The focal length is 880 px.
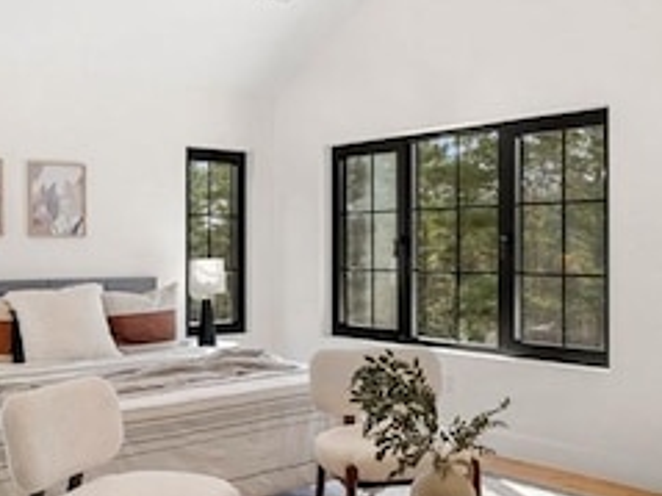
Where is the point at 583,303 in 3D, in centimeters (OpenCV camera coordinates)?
(134, 30, 476)

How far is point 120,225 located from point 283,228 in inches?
50.0

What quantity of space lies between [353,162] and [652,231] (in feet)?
7.56

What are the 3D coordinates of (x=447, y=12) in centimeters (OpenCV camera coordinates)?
(69, -140, 534)

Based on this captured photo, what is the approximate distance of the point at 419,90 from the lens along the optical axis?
5526mm

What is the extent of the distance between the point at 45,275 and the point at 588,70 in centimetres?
340

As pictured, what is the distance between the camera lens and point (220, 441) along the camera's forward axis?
148 inches

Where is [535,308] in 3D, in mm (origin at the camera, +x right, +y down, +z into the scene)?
(1145, 346, 5000)

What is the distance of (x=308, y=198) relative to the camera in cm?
631

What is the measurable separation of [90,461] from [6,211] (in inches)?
112

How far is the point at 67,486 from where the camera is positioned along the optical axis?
319 cm

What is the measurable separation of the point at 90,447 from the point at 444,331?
3062 millimetres

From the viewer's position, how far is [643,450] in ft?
14.5

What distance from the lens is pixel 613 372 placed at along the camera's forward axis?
4.54 metres

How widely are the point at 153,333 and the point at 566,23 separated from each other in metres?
2.90

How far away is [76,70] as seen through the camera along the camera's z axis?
5.60m

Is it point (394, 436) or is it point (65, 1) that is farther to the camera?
point (65, 1)

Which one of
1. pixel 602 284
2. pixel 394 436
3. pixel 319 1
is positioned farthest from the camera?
pixel 319 1

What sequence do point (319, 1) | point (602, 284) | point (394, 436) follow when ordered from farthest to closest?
1. point (319, 1)
2. point (602, 284)
3. point (394, 436)

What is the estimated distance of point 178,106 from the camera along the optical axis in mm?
6138

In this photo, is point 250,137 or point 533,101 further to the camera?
point 250,137

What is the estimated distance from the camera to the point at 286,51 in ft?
20.2
